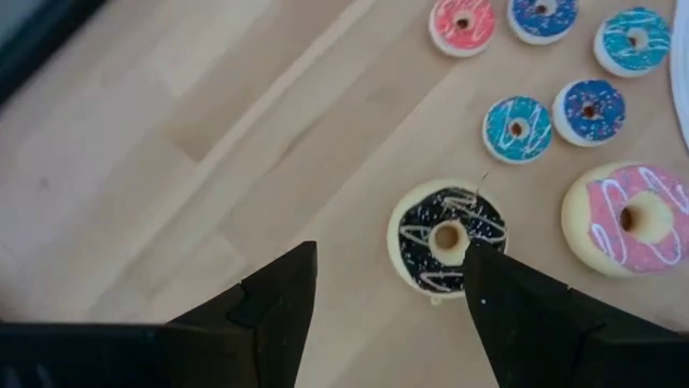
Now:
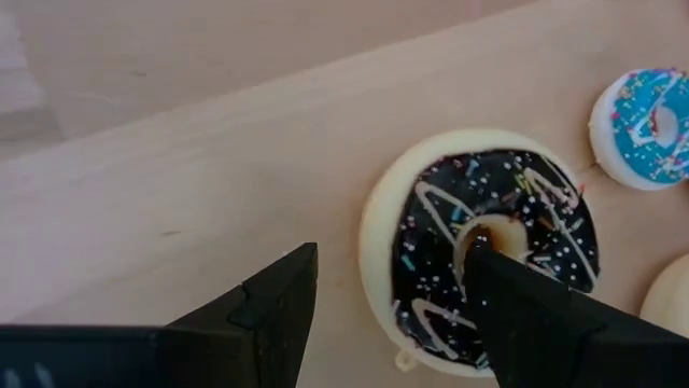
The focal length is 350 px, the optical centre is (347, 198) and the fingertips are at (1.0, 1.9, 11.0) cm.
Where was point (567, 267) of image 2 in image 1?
[485, 230]
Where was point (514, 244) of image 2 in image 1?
[458, 228]
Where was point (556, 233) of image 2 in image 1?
[471, 218]
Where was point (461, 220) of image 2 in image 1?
[425, 234]
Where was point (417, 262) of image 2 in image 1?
[414, 260]
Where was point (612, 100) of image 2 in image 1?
[485, 130]
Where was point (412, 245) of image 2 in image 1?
[409, 254]
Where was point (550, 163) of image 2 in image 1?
[454, 189]
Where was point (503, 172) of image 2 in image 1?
[434, 205]
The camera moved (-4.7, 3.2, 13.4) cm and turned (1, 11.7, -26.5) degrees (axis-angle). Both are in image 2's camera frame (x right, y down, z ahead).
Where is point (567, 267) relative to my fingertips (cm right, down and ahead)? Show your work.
Match in image 1: (485, 230)
Lens distortion: small
With the camera's turn undone = (485, 230) rotated by (-1, -11.7, 26.5) degrees = (382, 274)
Disparity in x = 382 - 567 = -185 px
Pixels from centre = 382 - 347 = 35 px
Depth = (focal length · move right - pixels from centre · move ahead) / disparity = (350 · (-4.7) - 35 · 13.4) / (-185) = (-1645 - 469) / (-185) = -2114 / (-185) = 11.4 cm
Right of the camera = (x - centre x) · depth / focal length = (567 - 347) · 11.4 / 350 = 7.2 cm
Down from the camera = (y - centre y) · depth / focal length = (267 - 198) · 11.4 / 350 = 2.2 cm
Offset = (right, down, depth) - fingertips = (7.2, 2.2, 11.4) - (1.0, 1.9, 11.0) = (6.2, 0.3, 0.4) cm
Between the fingers? no
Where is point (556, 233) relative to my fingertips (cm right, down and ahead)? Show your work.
Match in image 1: (471, 218)
Lens distortion: small
With the camera's turn undone = (471, 218) rotated by (-1, -11.7, 26.5) degrees = (376, 258)
Disparity in x = 376 - 556 = -180 px
Pixels from centre = 376 - 347 = 29 px
Depth = (focal length · move right - pixels from centre · move ahead) / disparity = (350 · (-4.7) - 29 · 13.4) / (-180) = (-1645 - 388.6) / (-180) = -2033.6 / (-180) = 11.3 cm
Right of the camera = (x - centre x) · depth / focal length = (556 - 347) · 11.3 / 350 = 6.7 cm
Down from the camera = (y - centre y) · depth / focal length = (233 - 198) · 11.3 / 350 = 1.1 cm
Offset = (right, down, depth) - fingertips = (6.7, 1.1, 11.3) - (1.0, 1.9, 11.0) = (5.7, -0.8, 0.3) cm
Between the fingers? no
